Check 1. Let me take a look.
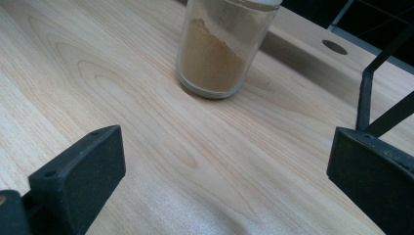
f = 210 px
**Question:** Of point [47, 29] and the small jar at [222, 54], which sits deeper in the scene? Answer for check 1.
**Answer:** Point [47, 29].

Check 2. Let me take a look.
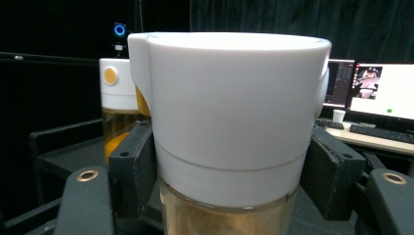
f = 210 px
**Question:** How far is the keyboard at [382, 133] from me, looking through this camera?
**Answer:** Around 123.2 centimetres.

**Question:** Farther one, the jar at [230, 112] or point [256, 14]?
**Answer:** Point [256, 14].

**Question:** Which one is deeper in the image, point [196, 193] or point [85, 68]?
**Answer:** Point [85, 68].

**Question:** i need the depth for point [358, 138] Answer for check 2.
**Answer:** Around 118.1 centimetres.

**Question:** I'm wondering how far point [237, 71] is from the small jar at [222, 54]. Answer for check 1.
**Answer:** Around 1.6 centimetres.

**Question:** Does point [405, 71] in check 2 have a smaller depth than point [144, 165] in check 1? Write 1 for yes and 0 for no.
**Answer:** 0

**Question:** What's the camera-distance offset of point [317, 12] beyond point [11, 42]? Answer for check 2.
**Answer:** Around 76.9 centimetres.

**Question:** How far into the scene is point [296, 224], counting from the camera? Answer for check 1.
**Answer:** Around 9.6 centimetres.

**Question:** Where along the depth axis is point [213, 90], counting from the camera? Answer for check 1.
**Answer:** Around 13.1 centimetres.

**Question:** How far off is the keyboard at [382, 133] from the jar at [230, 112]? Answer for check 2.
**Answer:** Around 156.0 centimetres.

